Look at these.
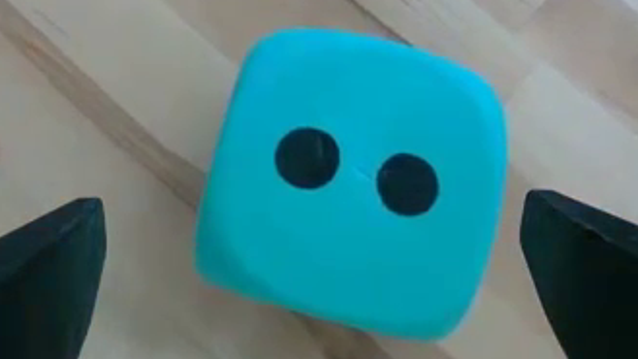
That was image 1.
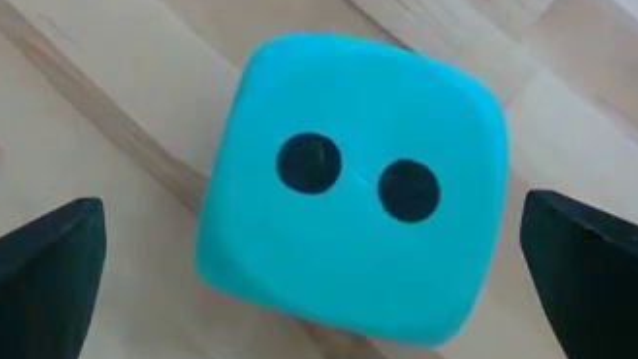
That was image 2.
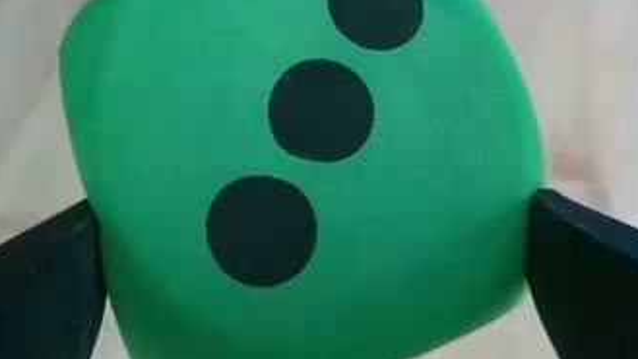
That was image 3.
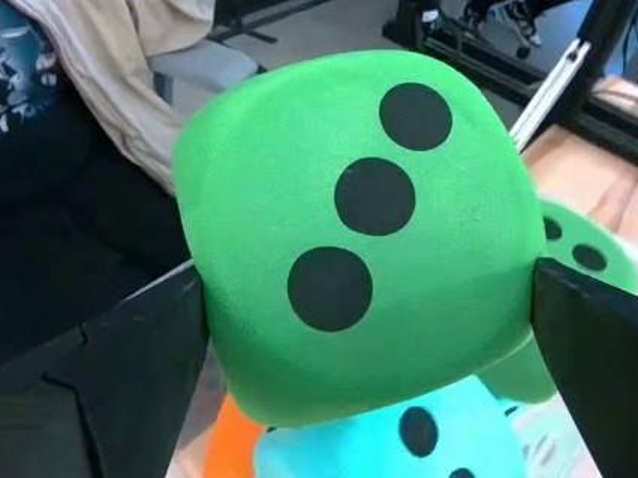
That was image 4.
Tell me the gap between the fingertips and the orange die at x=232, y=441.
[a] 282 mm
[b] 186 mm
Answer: [b]
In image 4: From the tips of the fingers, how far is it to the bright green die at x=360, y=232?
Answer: 16 mm
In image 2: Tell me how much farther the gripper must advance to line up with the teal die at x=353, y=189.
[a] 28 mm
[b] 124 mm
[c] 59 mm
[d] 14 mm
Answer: [c]
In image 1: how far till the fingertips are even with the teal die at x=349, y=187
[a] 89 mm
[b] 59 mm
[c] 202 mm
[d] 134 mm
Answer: [b]
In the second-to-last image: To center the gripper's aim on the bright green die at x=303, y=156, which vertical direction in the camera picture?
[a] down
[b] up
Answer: [b]
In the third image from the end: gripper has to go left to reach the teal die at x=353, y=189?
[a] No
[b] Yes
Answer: [a]
